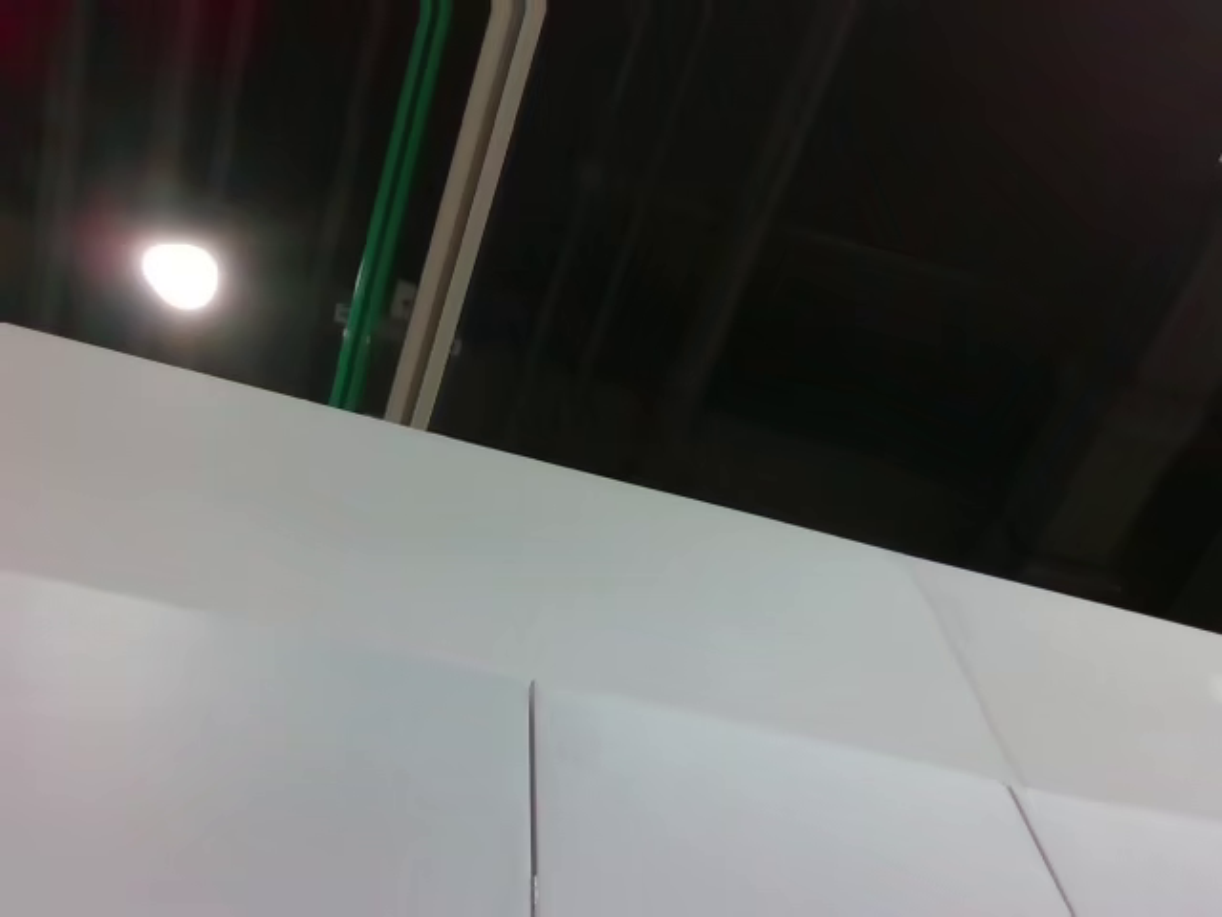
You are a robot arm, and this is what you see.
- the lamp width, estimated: 16 cm
